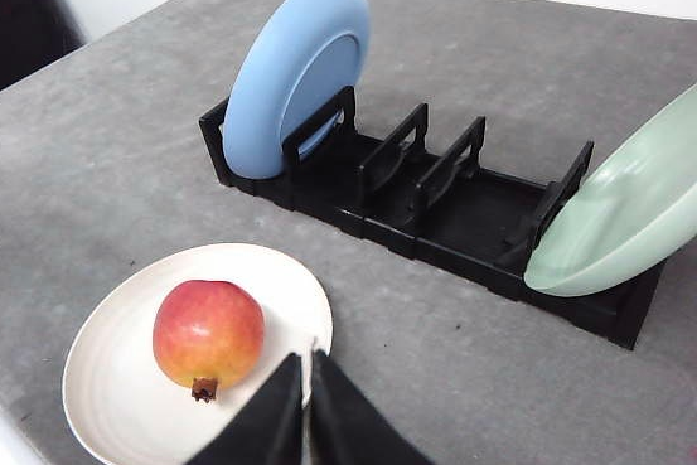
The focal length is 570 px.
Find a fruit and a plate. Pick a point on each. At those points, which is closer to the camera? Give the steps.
Fruit: pixel (208, 332), depth ≈ 38.4 cm
Plate: pixel (111, 368), depth ≈ 43.7 cm
Depths: 38.4 < 43.7
Closer to the camera: fruit
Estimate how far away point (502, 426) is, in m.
0.363
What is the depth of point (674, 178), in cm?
40.7
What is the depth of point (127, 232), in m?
0.568
